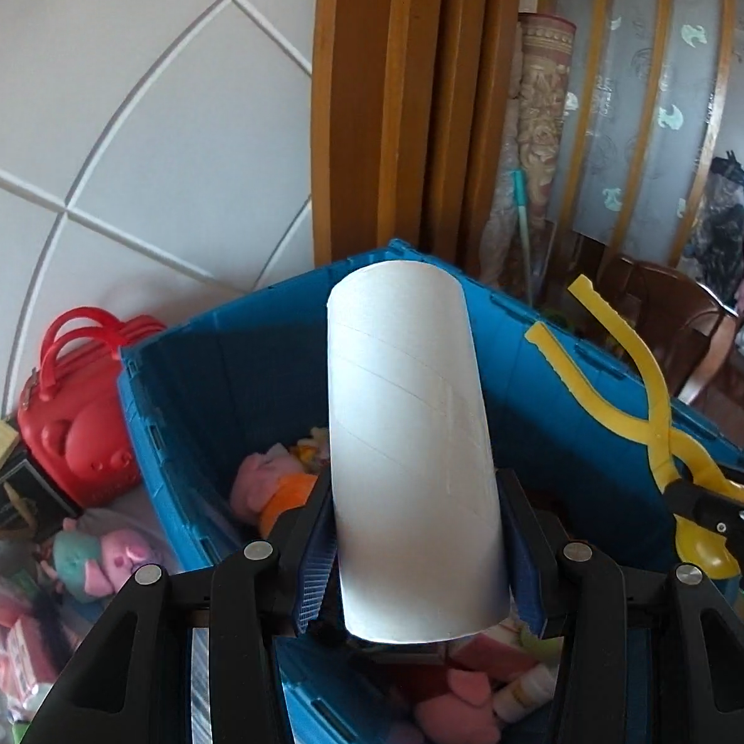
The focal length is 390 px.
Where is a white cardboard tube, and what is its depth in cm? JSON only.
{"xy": [414, 486], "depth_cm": 8.4}
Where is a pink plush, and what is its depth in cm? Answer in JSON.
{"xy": [255, 486], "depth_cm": 41.1}
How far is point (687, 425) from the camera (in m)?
0.32
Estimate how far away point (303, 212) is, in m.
0.72
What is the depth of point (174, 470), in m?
0.24
